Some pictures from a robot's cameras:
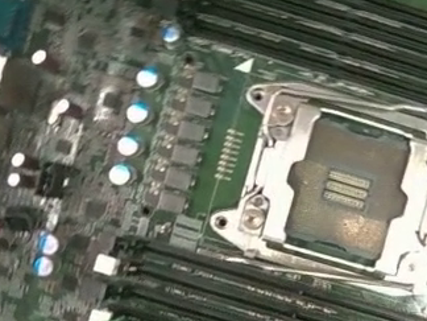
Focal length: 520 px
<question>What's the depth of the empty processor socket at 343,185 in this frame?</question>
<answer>Approximately 212 mm</answer>
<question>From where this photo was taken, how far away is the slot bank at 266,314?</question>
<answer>Approximately 212 mm</answer>
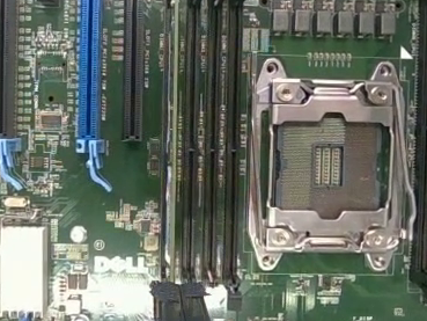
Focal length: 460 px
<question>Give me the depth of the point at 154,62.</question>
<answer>Approximately 217 mm</answer>
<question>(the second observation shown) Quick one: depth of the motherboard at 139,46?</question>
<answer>Approximately 213 mm</answer>
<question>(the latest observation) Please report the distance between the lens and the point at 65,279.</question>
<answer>Approximately 215 mm</answer>
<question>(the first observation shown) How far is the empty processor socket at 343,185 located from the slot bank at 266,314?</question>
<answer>Approximately 63 mm</answer>
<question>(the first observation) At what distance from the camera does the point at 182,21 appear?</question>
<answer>Approximately 222 mm</answer>
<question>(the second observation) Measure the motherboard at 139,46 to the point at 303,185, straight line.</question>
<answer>Approximately 103 mm</answer>
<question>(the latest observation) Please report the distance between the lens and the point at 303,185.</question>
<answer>Approximately 226 mm</answer>
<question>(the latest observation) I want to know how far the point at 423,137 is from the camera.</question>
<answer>Approximately 232 mm</answer>
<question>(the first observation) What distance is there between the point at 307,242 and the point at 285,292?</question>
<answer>Approximately 23 mm</answer>
